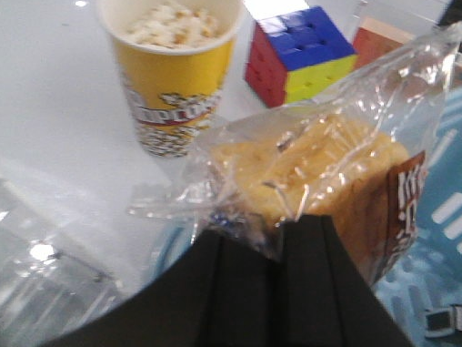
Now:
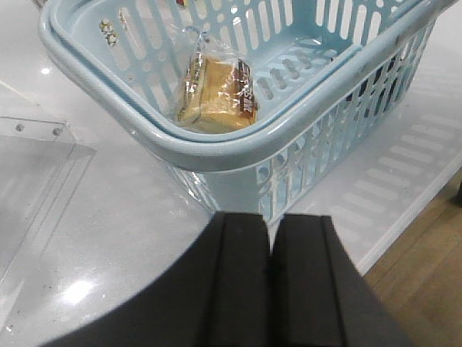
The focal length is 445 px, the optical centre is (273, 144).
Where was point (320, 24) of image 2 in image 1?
[437, 219]
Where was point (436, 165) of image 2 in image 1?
out of view
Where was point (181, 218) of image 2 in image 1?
out of view
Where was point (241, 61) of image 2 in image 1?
hidden
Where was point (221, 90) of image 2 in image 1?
hidden
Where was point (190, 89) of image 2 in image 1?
hidden
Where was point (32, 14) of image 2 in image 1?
[110, 72]
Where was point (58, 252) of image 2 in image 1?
out of view
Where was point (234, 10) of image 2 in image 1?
hidden
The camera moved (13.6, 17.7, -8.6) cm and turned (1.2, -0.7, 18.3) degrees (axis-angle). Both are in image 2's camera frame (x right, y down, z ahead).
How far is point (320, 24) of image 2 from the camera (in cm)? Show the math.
In image 1: (437, 219)
Lens distortion: small
Corrected for the turn = (437, 219) rotated by (-1.2, 0.7, -18.3) degrees = (460, 172)
Shift in y = 172 - 24 = 148 px
Pixels from centre = 172 - 144 = 28 px
Depth = (focal length * move down - pixels from centre * move ahead) / shift = (445 * 17.7 - 28 * (-8.6)) / 148 = (7876.5 - (-240.8)) / 148 = 8117.3 / 148 = 54.8 cm
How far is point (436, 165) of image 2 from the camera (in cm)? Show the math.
In image 1: out of view, so can't triangulate
Estimated depth ≈ 45.2 cm
